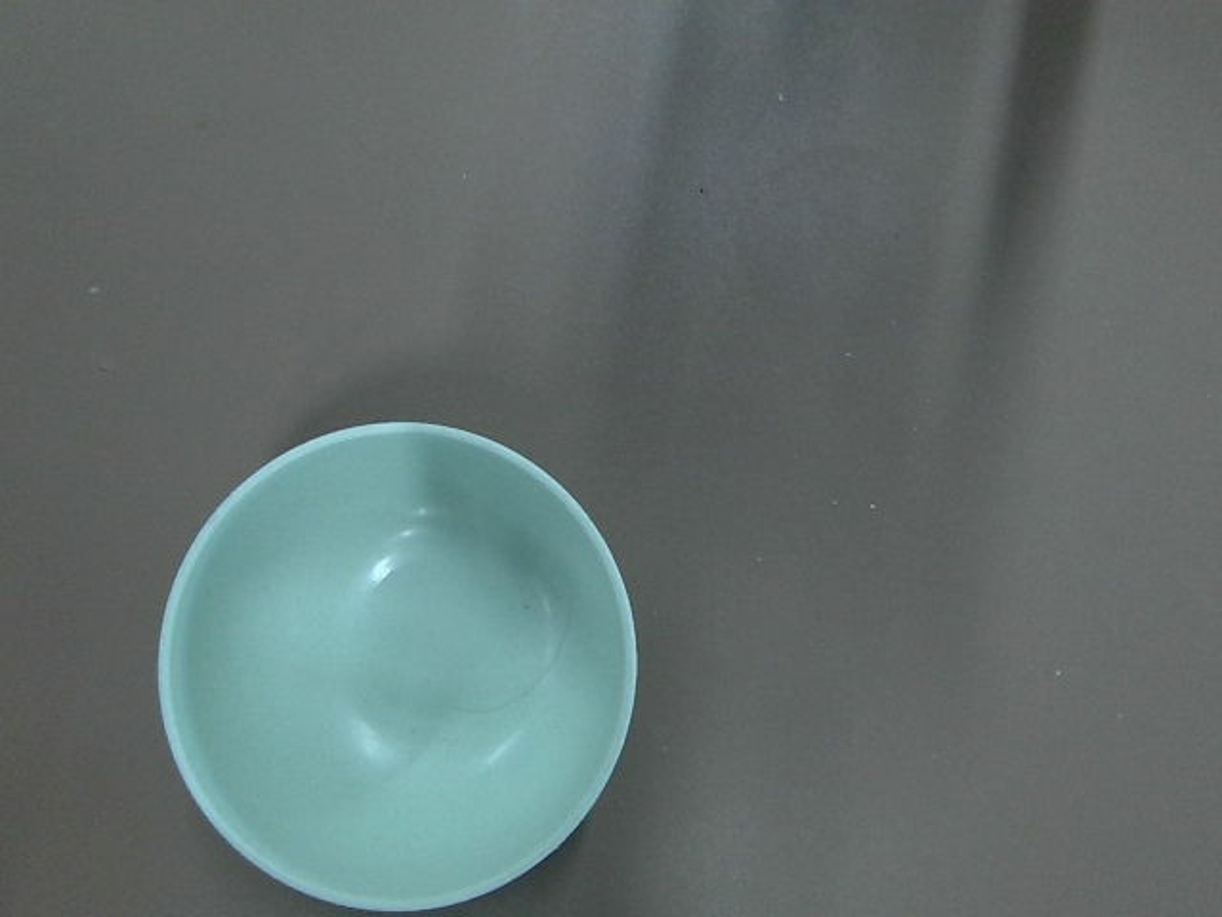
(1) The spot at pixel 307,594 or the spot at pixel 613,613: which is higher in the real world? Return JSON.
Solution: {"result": "spot at pixel 613,613"}
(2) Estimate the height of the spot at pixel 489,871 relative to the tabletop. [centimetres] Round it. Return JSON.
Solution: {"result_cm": 5}
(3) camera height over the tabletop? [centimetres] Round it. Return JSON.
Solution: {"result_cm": 30}
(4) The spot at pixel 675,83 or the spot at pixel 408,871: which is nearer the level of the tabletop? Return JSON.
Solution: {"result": "spot at pixel 675,83"}
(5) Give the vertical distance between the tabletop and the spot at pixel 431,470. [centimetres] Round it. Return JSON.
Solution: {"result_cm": 3}
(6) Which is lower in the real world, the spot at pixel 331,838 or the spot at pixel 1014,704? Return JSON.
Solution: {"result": "spot at pixel 1014,704"}
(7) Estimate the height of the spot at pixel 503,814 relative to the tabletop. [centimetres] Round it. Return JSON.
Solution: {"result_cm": 3}
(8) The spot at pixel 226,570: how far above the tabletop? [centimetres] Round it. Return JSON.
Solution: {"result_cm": 4}
